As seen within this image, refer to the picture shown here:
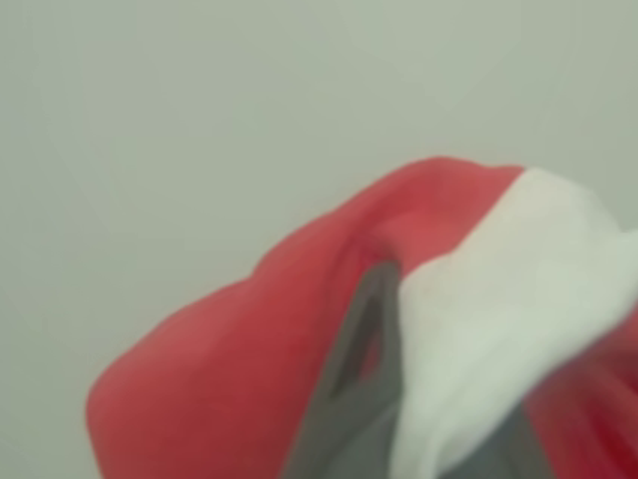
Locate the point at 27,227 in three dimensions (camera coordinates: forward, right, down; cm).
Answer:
(54.0, -19.8, -0.9)

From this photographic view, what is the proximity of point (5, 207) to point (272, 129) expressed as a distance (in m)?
0.20

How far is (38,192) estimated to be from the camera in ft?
1.76

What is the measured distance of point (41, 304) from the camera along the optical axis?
22.18 inches

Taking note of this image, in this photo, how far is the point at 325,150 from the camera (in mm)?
610

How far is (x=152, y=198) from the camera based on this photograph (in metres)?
0.57

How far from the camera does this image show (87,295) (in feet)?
1.88

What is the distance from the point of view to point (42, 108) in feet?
1.70

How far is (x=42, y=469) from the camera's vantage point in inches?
23.91

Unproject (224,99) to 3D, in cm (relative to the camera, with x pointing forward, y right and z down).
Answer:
(56.3, -6.7, -10.5)

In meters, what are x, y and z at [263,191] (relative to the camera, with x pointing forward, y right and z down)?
(0.602, -0.041, -0.039)

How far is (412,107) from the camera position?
0.63 metres

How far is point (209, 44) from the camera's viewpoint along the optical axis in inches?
21.44

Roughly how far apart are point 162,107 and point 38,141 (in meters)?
0.09
